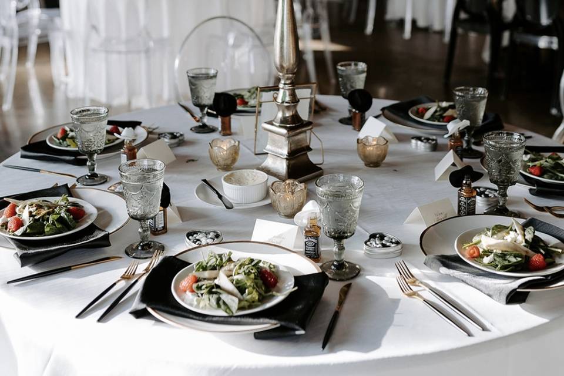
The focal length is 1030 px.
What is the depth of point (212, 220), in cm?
186.8
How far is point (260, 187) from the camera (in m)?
1.921
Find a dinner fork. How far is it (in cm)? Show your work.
Location: (434, 292)
Edge pixels: (395, 264), (486, 329)
Span in pixels = √((486 - 395)² + (329 - 264)²) = 112 px
Real span ≈ 17.4 cm
Depth = focal length · real span / span in pixels = 1030 · 17.4 / 112 = 160.0 cm
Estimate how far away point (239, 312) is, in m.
1.474
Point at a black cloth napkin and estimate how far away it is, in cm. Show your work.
Location: (277, 314)
Edge pixels: (141, 291), (314, 311)
Span in pixels = √((314 - 141)² + (311 - 291)²) = 174 px
Real span ≈ 25.5 cm
Depth = focal length · real span / span in pixels = 1030 · 25.5 / 174 = 150.9 cm
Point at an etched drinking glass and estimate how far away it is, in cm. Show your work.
Location: (339, 218)
Edge pixels: (339, 174), (340, 279)
Span in pixels = √((340 - 339)² + (279 - 174)²) = 105 px
Real span ≈ 16.6 cm
Depth = focal length · real span / span in pixels = 1030 · 16.6 / 105 = 162.8 cm
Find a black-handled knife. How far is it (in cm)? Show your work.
Location: (66, 269)
Edge pixels: (7, 282), (121, 256)
Span in pixels = √((121 - 7)² + (282 - 256)²) = 117 px
Real span ≈ 18.7 cm
Depth = focal length · real span / span in pixels = 1030 · 18.7 / 117 = 164.6 cm
